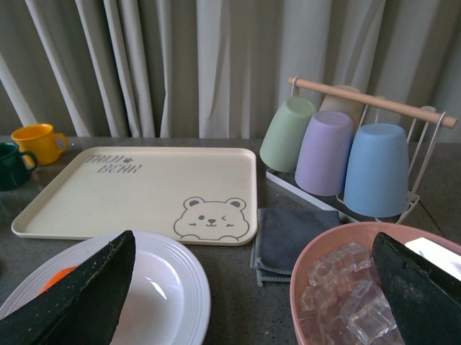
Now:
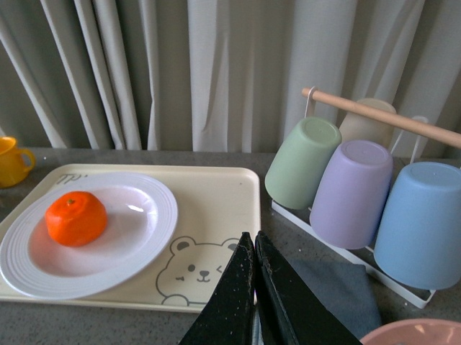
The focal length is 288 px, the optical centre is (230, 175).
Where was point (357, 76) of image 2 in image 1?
[335, 71]
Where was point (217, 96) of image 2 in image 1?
[220, 89]
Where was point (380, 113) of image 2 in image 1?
[346, 93]
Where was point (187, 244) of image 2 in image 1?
[197, 202]
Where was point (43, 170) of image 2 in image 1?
[72, 153]
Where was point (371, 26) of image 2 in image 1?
[344, 30]
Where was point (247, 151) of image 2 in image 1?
[246, 137]
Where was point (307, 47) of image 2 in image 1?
[294, 47]
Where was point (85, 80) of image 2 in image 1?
[110, 77]
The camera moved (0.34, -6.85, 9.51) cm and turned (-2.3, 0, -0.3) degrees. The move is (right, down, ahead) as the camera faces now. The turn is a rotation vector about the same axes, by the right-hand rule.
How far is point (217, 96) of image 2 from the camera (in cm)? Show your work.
Match in image 1: (220, 89)
Lens distortion: small
Corrected for the turn = (220, 89) rotated by (2.3, 0, 0.3) degrees = (220, 76)
Disparity in y = 76 - 96 = -20 px
Pixels from centre = 76 - 175 = -99 px
Depth = (focal length * move down - pixels from centre * move ahead) / disparity = (288 * (-6.85) - (-99) * 9.51) / (-20) = (-1972.8 - (-941.49)) / (-20) = -1031.31 / (-20) = 51.6 cm
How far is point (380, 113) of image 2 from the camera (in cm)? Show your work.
Match in image 1: (346, 93)
Lens distortion: small
Corrected for the turn = (346, 93) rotated by (2.3, 0, 0.3) degrees = (348, 81)
Disparity in x = 348 - 380 = -32 px
Pixels from centre = 348 - 230 = 118 px
Depth = (focal length * move right - pixels from centre * move ahead) / disparity = (288 * 0.34 - 118 * 9.51) / (-32) = (97.92 - 1122.18) / (-32) = -1024.26 / (-32) = 32.0 cm
